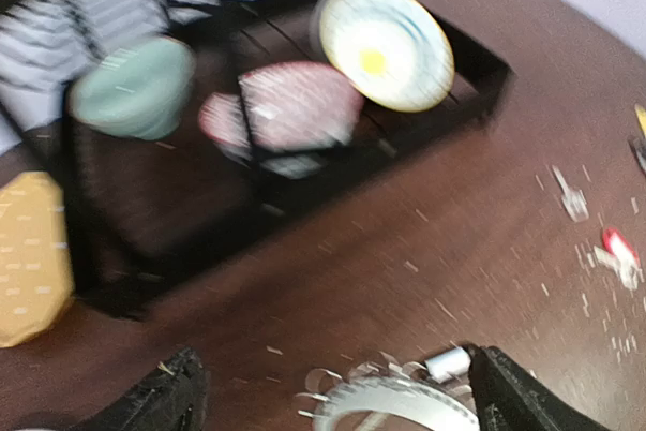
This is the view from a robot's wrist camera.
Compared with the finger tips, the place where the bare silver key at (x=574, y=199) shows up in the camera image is higher.
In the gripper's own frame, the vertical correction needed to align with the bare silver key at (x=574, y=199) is 5 centimeters down.
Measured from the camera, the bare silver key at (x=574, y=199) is 30 centimeters away.
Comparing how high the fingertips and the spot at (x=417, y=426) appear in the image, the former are higher.
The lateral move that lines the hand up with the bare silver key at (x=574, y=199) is 23 centimeters to the right.
